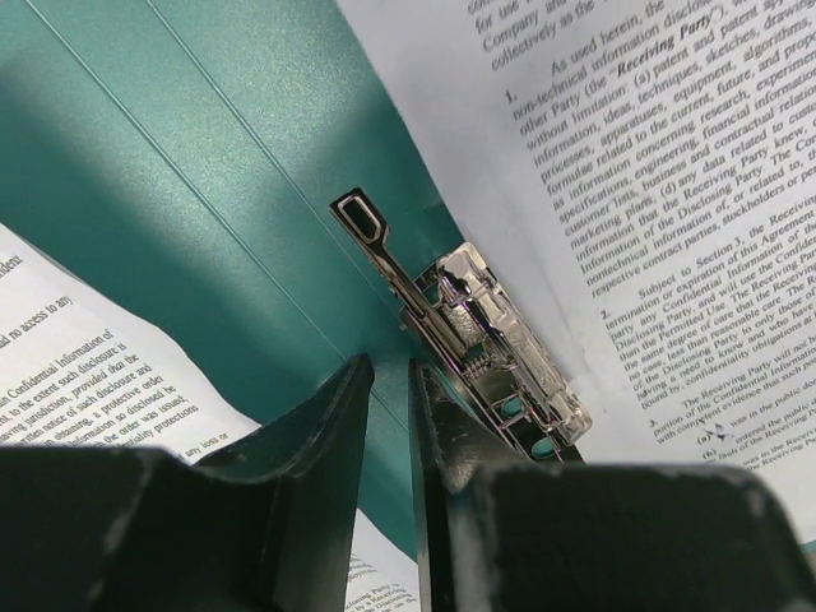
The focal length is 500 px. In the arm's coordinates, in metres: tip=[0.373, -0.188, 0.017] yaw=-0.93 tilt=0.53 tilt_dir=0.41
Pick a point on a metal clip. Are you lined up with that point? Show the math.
Metal clip: at (460, 311)
Where the gripper would land: (385, 364)
Gap right in the image: about 0.021 m
Gap up in the image: about 0.018 m
Image right, in the arm's axes = (cos(yaw), sin(yaw)) = (cos(-0.93), sin(-0.93)) = (0.598, -0.802)
Image up, in the arm's axes = (-sin(yaw), cos(yaw)) = (0.802, 0.598)
Move = gap right * image right + gap up * image up = 0.021 * (0.598, -0.802) + 0.018 * (0.802, 0.598) = (0.027, -0.006) m
Goal = tip + move = (0.373, -0.188) + (0.027, -0.006) = (0.400, -0.194) m
Distance to move = sqrt(0.027^2 + (-0.006)^2) = 0.028 m
Lined up (within 0.02 m)? 0.028 >= 0.02, so no
